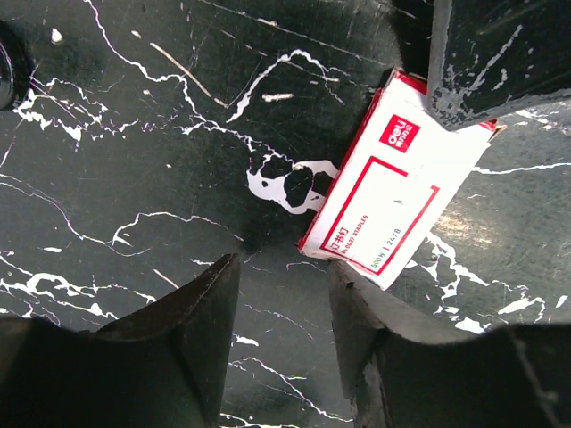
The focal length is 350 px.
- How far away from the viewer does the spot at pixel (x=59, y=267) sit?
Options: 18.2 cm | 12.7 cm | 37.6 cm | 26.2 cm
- 18.2 cm
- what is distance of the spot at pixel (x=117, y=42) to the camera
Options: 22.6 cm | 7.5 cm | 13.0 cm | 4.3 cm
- 13.0 cm
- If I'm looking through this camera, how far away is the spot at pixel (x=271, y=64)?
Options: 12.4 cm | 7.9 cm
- 12.4 cm
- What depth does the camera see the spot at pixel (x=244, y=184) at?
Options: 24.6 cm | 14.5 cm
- 14.5 cm
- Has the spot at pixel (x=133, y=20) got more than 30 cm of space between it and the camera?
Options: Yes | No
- No
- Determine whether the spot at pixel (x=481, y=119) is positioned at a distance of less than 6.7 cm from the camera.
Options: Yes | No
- No
